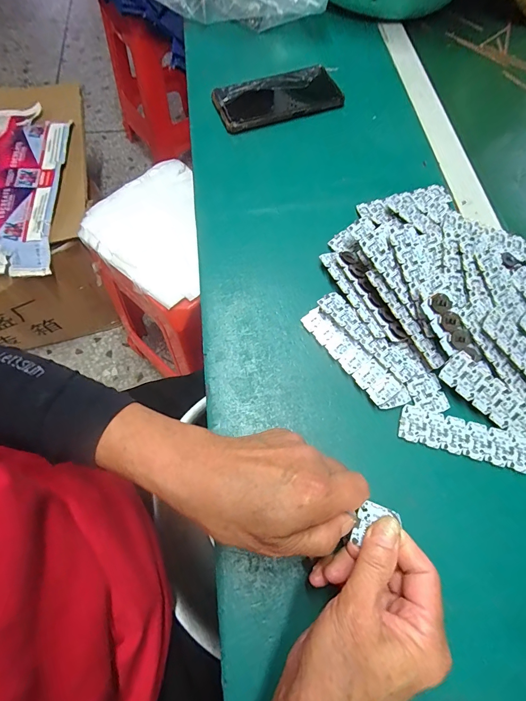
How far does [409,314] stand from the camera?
32.5 centimetres

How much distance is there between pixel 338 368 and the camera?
0.32m

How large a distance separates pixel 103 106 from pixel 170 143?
2.138ft

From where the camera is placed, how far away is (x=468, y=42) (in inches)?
21.61

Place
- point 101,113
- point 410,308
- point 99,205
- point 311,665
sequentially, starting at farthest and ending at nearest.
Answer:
point 101,113 → point 99,205 → point 410,308 → point 311,665

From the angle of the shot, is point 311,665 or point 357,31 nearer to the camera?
point 311,665

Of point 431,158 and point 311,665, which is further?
point 431,158

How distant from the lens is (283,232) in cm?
38.4

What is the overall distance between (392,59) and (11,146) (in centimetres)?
97.5

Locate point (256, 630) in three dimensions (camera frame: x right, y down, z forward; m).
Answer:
(-0.005, 0.198, 0.246)

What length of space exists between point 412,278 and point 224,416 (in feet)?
0.69

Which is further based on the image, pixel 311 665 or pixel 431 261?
pixel 431 261

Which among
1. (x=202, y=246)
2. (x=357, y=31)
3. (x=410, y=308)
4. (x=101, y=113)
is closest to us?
(x=410, y=308)

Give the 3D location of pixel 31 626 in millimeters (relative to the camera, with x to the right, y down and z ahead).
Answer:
(-133, 159, 200)

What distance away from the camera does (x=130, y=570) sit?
0.31 meters

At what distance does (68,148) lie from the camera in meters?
0.94

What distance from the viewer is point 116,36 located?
1.17 metres

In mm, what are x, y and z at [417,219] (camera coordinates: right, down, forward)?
(165, -140, 371)

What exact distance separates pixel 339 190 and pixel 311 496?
13.87 inches

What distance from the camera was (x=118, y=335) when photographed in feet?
3.86

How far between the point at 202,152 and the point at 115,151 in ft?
4.64

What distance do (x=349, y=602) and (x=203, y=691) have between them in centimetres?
32.7

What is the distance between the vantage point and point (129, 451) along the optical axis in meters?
0.22
